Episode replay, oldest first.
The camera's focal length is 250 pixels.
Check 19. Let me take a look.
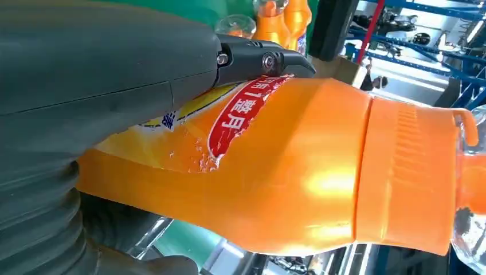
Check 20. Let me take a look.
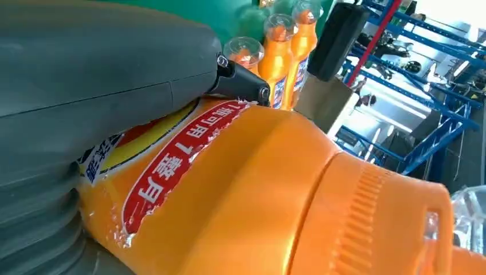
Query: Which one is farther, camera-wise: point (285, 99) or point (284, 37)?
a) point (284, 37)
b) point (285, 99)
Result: b
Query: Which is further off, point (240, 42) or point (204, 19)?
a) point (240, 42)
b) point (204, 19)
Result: a
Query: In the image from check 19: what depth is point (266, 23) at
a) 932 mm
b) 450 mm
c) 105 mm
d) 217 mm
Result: b
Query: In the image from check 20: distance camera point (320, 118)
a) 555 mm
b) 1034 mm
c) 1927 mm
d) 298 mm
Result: b
